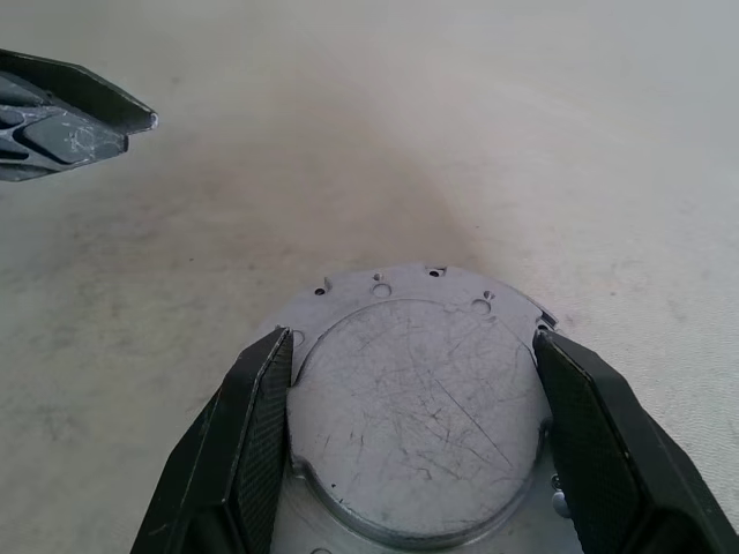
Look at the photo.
> Taking the spot at pixel column 405, row 463 as the closer one, how much farther is the spot at pixel column 143, row 450?
Approximately 2.3 cm.
> What depth would a depth sensor at the camera report for the motor housing near column 416, row 404?
It's 9.1 cm away.
> The spot at pixel column 535, row 173 farther than the spot at pixel column 97, row 392 by?
The spot at pixel column 535, row 173 is 4.8 cm farther back.
> Work out how far the spot at pixel column 329, row 214 is from the camera's viewpoint.
The camera is 15.3 cm from the spot at pixel column 329, row 214.
> Need depth of the spot at pixel column 293, row 519 from the camera.
Maybe 8.3 cm.
> Let me know whether the spot at pixel column 595, row 464 is farther from the camera than 3 cm. Return a boolean.
true
> From the spot at pixel column 293, row 519, how far is the motor housing near column 416, row 404?
Around 3.1 cm, point to point.
> Between the spot at pixel column 329, row 214 and the spot at pixel column 143, row 450, how far is it?
About 8.8 cm, straight-line.
